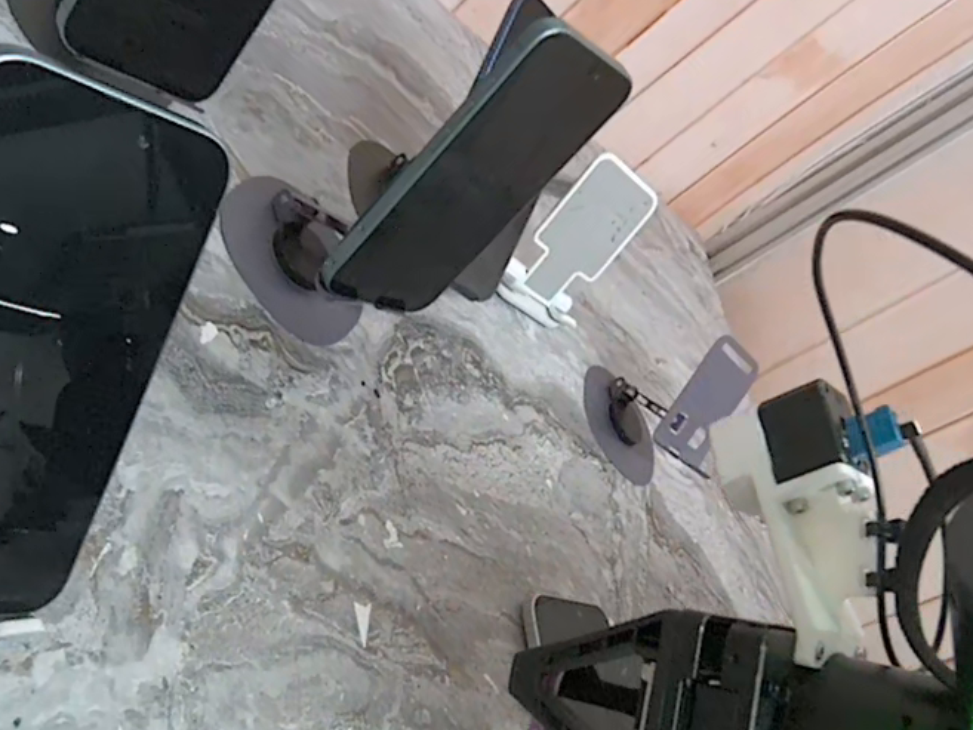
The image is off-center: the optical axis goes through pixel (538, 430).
I need the 3D location of the dark phone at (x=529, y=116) in the camera's coordinate frame (x right, y forward, z up). What is it in centimeters?
0.6, 40.8, 13.5
